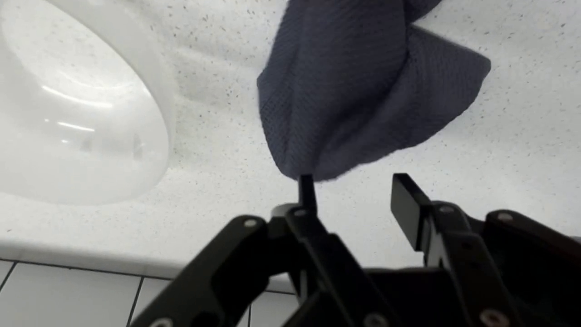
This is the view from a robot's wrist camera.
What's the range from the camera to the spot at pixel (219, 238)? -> Roughly 11.1cm from the viewpoint.
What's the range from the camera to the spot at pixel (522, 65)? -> Roughly 29.2cm from the viewpoint.
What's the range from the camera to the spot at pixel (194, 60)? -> Roughly 29.7cm from the viewpoint.
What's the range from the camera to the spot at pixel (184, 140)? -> Roughly 37.0cm from the viewpoint.
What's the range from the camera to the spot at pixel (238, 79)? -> Roughly 31.1cm from the viewpoint.
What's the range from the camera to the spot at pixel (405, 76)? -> Roughly 26.1cm from the viewpoint.
